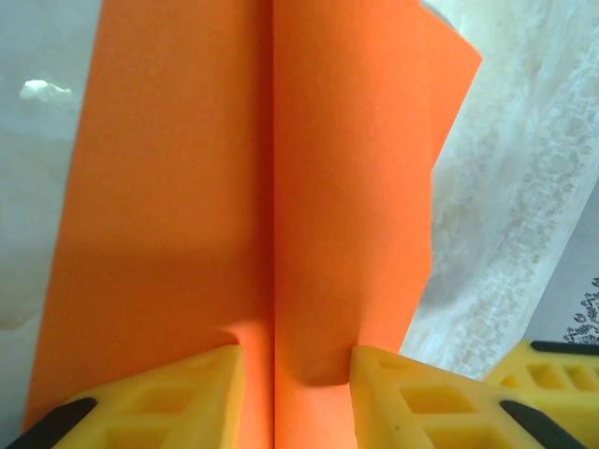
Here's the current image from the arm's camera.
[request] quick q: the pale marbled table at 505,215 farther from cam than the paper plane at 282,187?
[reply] yep
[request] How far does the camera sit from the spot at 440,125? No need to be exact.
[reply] 122 millimeters
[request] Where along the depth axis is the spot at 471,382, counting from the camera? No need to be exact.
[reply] 70 millimeters
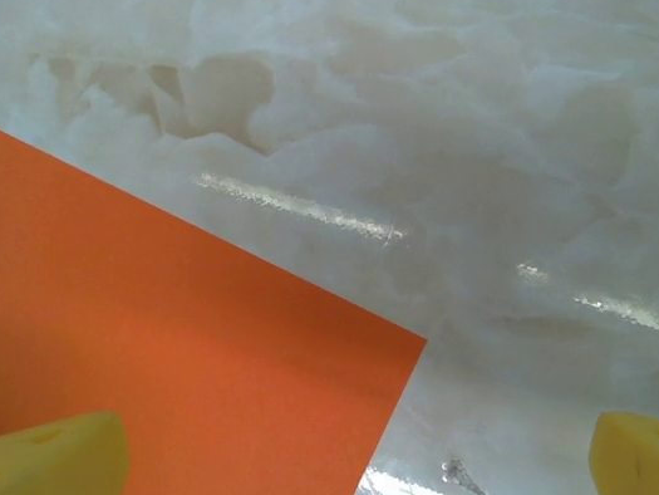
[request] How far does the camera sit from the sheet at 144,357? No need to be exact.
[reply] 154 millimeters
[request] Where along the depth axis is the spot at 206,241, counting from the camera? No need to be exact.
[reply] 148 millimeters
